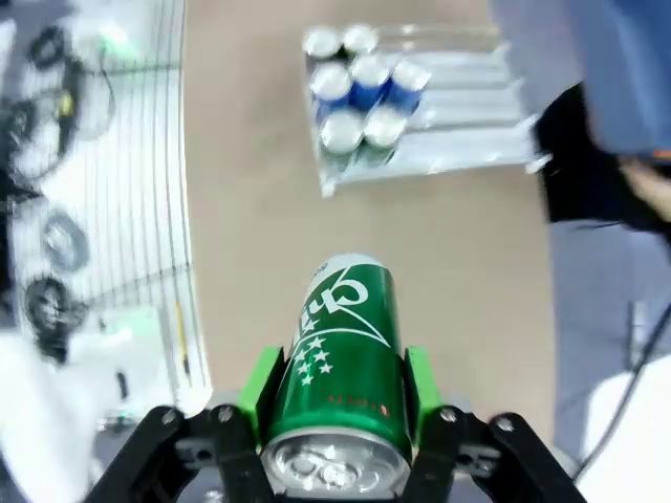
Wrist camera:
From the lens, pixel 283,70 is about 0.576 m away.
From the lens, pixel 395,22 is about 0.584 m away.
From the lens, pixel 417,137 is about 0.576 m away.
From the lens, pixel 323,18 is about 0.580 m away.
From the lens, pixel 620,344 is about 1.534 m away.
